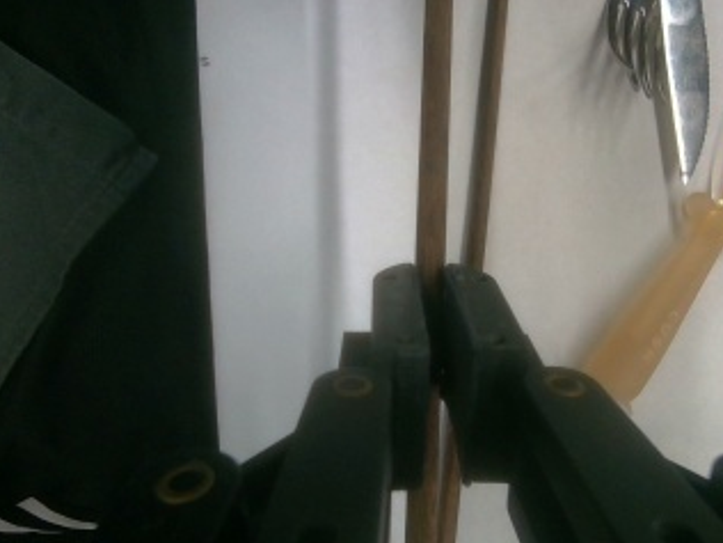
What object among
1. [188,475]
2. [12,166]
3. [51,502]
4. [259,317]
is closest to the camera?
[188,475]

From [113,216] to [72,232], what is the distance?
16 mm

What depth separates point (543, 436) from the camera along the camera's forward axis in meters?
0.06

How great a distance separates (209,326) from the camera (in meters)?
0.16

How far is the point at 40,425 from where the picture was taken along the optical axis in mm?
208

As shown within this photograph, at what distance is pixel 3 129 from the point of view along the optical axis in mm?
203

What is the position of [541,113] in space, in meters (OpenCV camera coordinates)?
(0.061, -0.053, 0.164)

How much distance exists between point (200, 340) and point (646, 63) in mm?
201

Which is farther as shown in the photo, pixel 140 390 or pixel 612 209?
pixel 140 390

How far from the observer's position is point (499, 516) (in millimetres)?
169

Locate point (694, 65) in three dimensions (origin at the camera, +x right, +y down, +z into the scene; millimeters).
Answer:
(116, -72, 166)

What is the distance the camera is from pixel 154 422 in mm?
215

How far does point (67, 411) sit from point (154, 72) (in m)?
0.15

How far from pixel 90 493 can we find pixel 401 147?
0.20m

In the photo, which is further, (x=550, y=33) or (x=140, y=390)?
(x=140, y=390)

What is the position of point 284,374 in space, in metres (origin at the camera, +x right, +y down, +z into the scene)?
(-0.024, 0.033, 0.159)

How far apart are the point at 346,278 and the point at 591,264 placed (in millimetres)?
85

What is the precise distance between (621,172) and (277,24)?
0.408 ft

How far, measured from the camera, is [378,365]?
0.243 ft

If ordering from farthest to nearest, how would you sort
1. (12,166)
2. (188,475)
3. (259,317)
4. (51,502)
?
(51,502) → (12,166) → (259,317) → (188,475)

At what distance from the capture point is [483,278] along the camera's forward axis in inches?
3.69

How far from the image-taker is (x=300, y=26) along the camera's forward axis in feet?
0.51

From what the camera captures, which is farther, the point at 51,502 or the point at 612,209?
the point at 51,502
